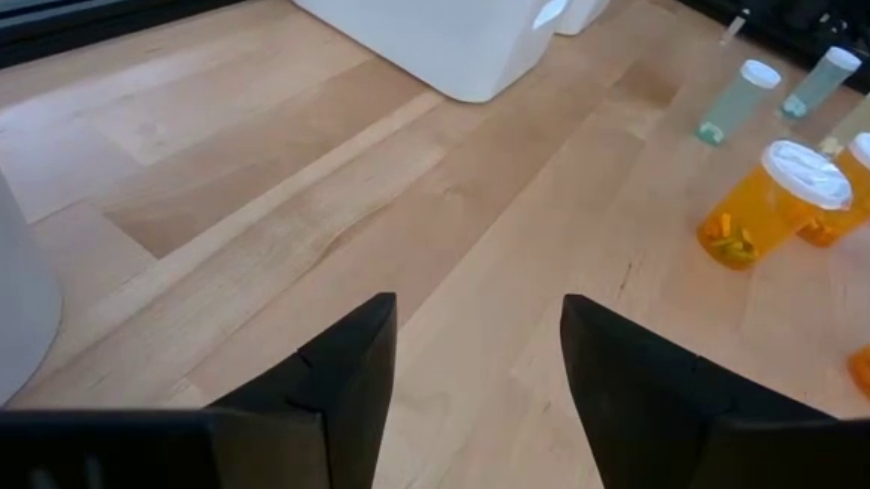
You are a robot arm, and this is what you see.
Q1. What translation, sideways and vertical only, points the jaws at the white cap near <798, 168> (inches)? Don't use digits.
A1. Right by seven inches, up by zero inches.

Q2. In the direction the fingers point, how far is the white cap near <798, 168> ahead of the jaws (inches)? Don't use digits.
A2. Six inches.

